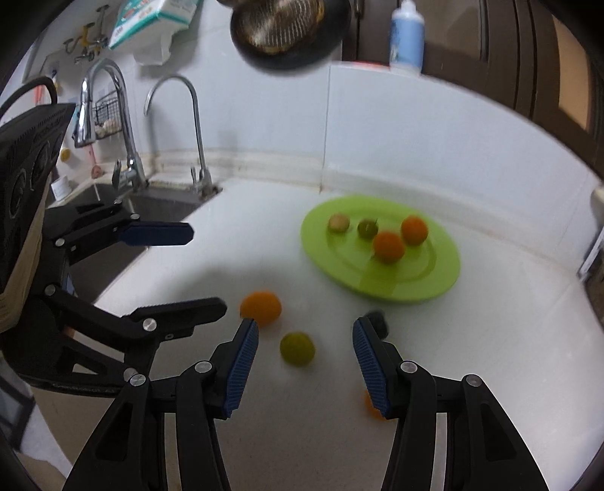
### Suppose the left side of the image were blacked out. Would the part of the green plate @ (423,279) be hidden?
no

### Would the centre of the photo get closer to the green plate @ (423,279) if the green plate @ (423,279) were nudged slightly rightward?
no

